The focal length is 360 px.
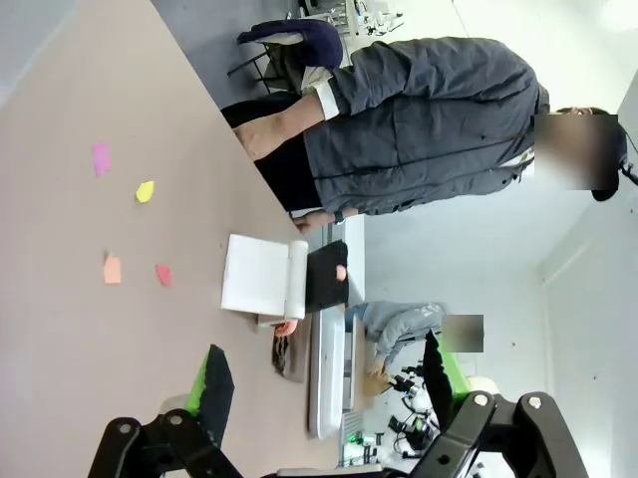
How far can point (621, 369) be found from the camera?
75.16 inches

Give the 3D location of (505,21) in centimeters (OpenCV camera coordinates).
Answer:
(151.0, -199.4, 230.0)

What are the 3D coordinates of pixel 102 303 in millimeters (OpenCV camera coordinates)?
(-181, 36, 251)

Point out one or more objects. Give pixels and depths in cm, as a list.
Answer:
- roller stand (260, 275): 47.7 cm
- table (90, 298): 23.9 cm
- scraps (145, 192): 31.0 cm

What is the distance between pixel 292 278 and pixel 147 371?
0.24 meters

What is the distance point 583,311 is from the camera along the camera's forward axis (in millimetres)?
2633

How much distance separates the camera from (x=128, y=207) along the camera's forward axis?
0.939 ft

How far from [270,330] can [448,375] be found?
1.695 ft

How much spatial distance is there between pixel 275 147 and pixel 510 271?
12.778 ft

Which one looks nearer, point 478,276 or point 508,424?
point 508,424

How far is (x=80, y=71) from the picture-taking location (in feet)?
0.70

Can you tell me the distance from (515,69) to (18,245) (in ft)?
2.83

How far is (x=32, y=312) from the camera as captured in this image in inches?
7.19

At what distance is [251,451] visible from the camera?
489mm

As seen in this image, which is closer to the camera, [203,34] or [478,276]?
[203,34]

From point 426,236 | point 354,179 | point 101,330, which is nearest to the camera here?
point 101,330

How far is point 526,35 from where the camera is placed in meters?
2.26

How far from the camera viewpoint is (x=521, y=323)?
11.853 ft
